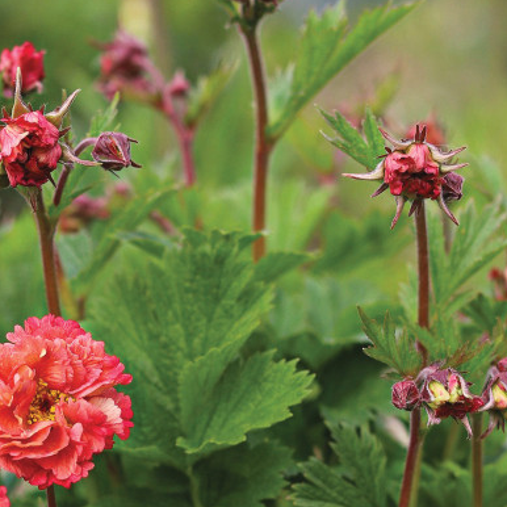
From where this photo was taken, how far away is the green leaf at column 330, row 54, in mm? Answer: 446 mm
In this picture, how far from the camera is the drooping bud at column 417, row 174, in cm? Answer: 37.7 cm
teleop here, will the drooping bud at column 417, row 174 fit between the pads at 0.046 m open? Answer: yes
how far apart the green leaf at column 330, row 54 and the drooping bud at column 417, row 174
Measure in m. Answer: 0.080 m
